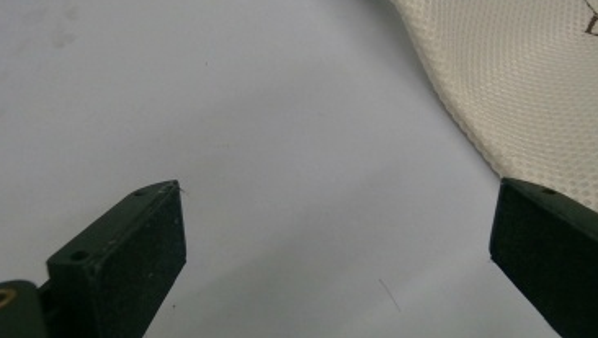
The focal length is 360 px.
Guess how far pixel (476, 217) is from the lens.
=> about 5.9 inches
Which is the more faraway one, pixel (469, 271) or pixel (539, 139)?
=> pixel (539, 139)
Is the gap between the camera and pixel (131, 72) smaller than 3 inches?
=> nope
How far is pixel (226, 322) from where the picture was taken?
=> about 5.1 inches
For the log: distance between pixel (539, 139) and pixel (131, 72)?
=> about 8.2 inches
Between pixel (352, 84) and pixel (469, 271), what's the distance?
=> about 4.1 inches
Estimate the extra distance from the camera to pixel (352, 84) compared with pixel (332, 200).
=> about 1.2 inches
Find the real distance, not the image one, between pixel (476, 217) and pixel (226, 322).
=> about 4.4 inches
